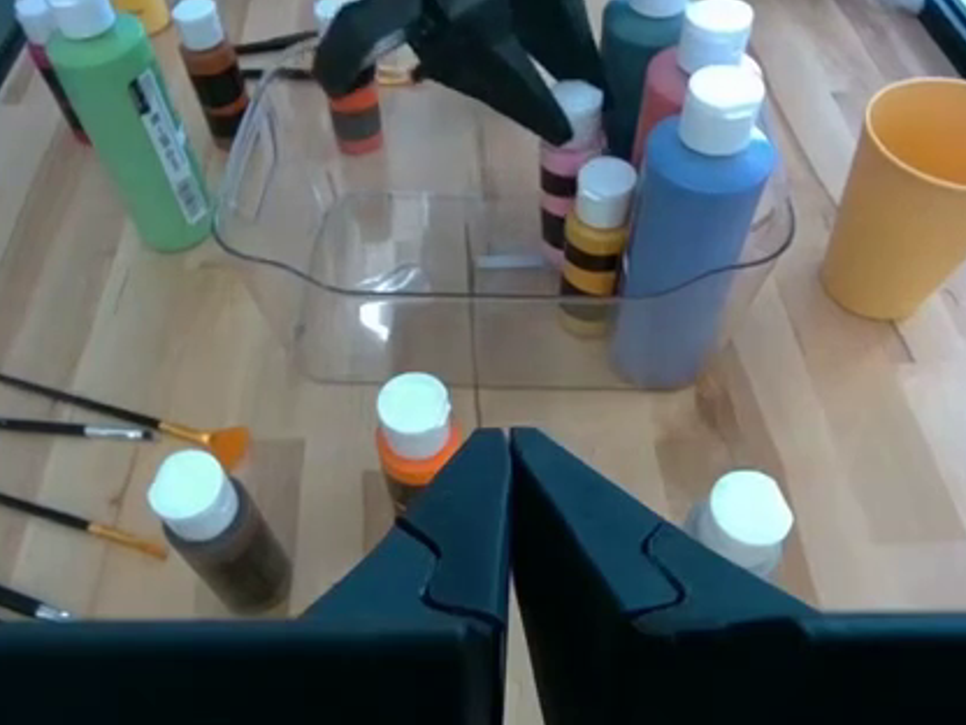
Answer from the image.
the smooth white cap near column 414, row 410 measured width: 2.6 cm
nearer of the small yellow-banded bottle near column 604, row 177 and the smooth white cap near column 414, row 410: The smooth white cap
